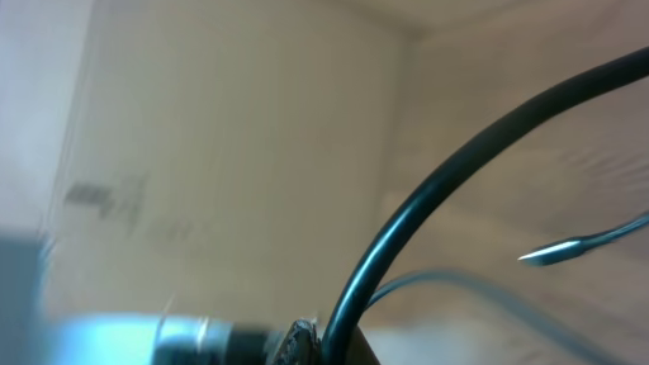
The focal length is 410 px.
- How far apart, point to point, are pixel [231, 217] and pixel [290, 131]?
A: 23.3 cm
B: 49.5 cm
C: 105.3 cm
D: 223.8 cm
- A
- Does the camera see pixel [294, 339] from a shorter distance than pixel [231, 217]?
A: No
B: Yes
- B
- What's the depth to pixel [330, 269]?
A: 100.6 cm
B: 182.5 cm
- A
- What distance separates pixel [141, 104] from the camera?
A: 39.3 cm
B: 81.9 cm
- B
